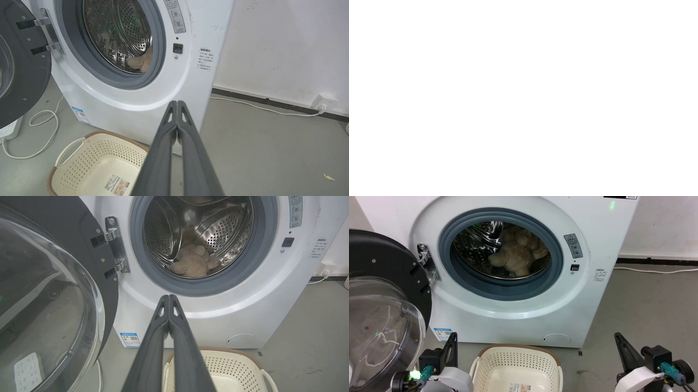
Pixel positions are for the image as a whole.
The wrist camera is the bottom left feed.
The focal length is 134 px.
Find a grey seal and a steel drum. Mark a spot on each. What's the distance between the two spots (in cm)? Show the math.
Grey seal: pixel (201, 288), depth ≈ 40.9 cm
Steel drum: pixel (215, 231), depth ≈ 64.6 cm
Difference across the image ≈ 30.7 cm
Depth difference = 64.6 - 40.9 = 23.7 cm
Total distance = √(difference across the image² + depth difference²) = √(30.7² + 23.7²) = 38.8 cm
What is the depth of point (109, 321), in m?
0.338
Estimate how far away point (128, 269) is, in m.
0.368
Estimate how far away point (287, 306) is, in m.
0.400
